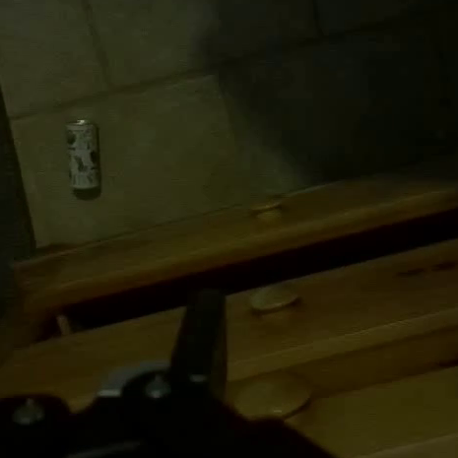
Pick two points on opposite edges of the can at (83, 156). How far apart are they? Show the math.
Actual size ≈ 11.4 cm
Endpoints: (81, 119), (86, 198)
Size in the image = √((86 - 81)² + (198 - 119)²) = 79 px
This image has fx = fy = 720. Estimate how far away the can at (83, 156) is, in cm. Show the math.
Depth = focal length × actual size / size in the image = 720 × 11.4 / 79 = 103.9 cm
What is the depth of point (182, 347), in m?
0.130
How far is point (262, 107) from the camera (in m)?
1.035
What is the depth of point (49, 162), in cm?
103.9
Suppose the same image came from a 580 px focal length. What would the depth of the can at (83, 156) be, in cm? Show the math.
Depth = focal length × actual size / size in the image = 580 × 11.4 / 79 = 83.7 cm
